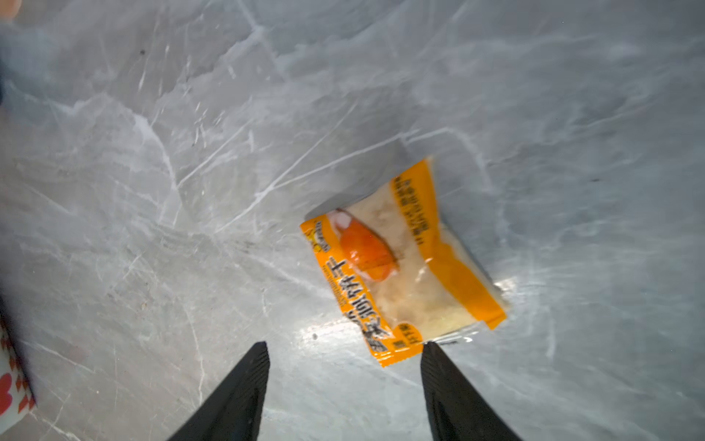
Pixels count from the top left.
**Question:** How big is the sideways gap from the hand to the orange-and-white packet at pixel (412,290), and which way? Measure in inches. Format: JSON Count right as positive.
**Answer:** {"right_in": 1.2}

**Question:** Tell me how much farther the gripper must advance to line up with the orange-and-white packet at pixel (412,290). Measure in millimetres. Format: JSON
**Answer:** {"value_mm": 22}

